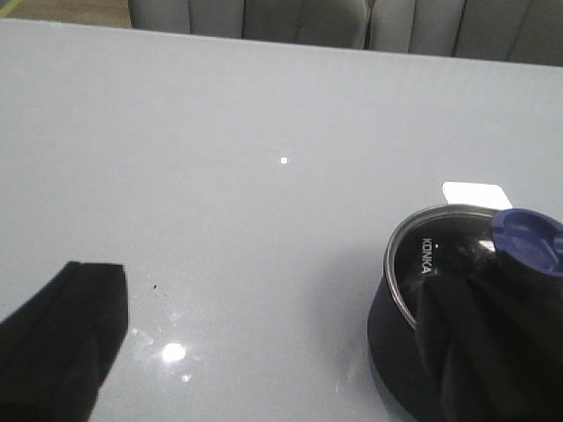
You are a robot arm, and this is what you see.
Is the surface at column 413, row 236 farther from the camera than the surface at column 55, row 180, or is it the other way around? The surface at column 55, row 180 lies farther out.
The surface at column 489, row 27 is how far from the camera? That's 1.102 metres.
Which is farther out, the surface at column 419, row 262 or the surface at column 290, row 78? The more distant is the surface at column 290, row 78.
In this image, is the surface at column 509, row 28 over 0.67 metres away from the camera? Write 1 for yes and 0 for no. 1
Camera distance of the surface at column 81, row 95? Its depth is about 0.627 metres.
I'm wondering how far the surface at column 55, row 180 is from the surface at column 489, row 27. approx 1.002 metres
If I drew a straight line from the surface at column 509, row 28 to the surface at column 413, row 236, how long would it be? Roughly 0.931 metres.
